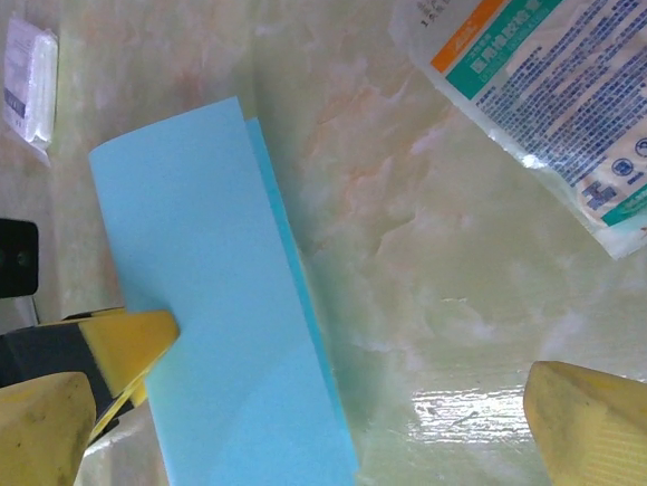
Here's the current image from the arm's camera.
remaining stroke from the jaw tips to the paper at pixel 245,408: 0.076 meters
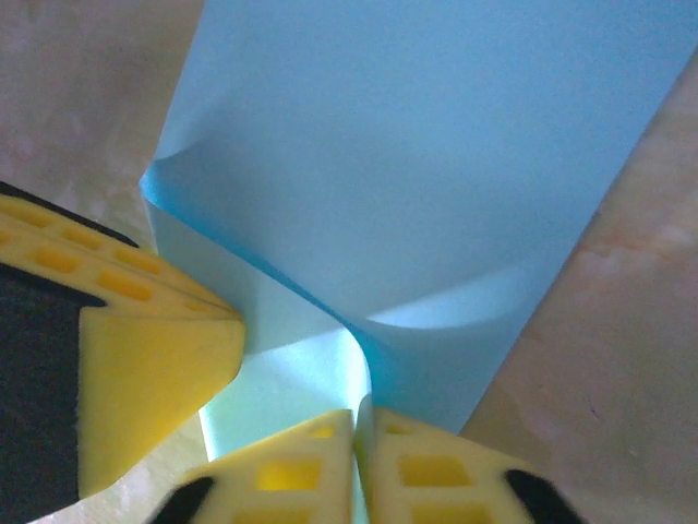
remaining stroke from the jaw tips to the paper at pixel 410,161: 0.019 meters
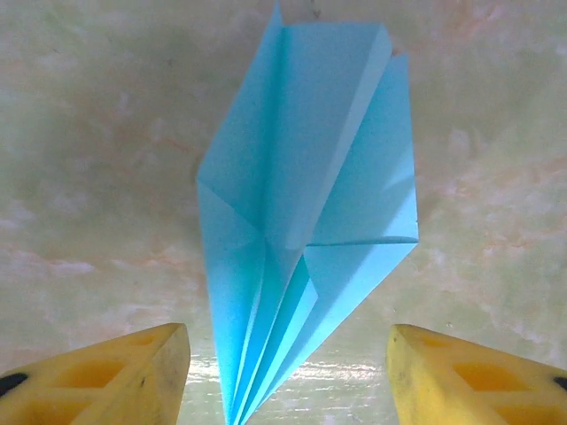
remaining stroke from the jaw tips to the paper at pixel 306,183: 0.059 meters
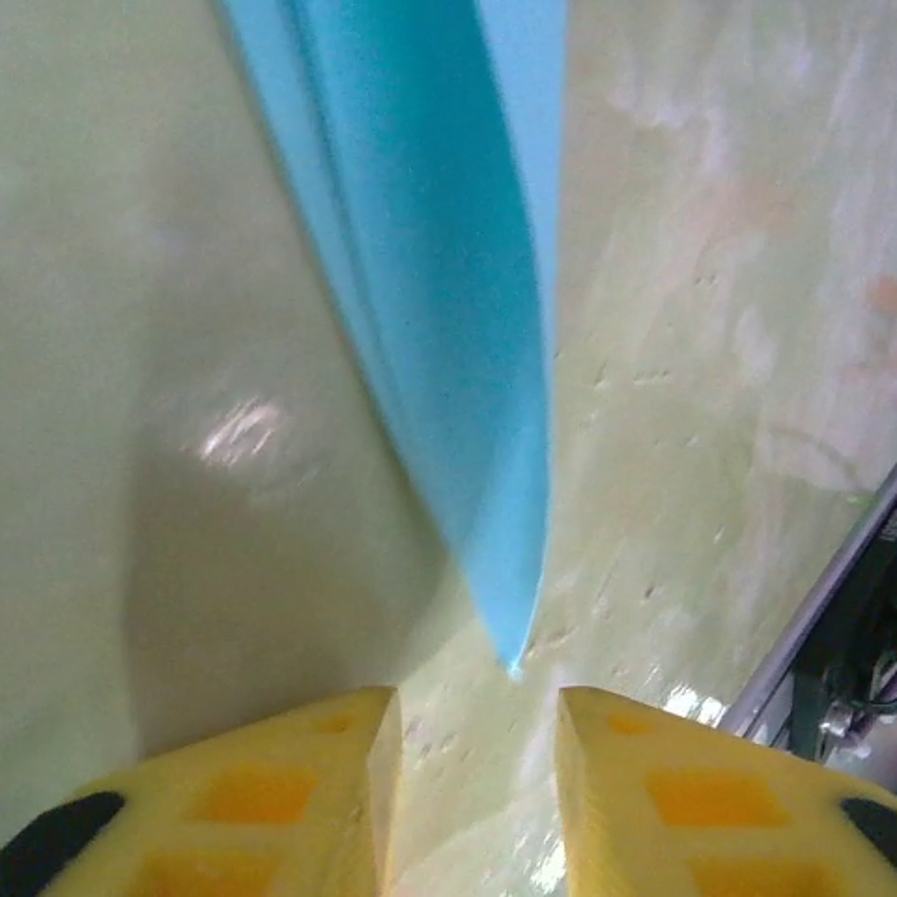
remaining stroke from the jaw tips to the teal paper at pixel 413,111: 0.014 meters
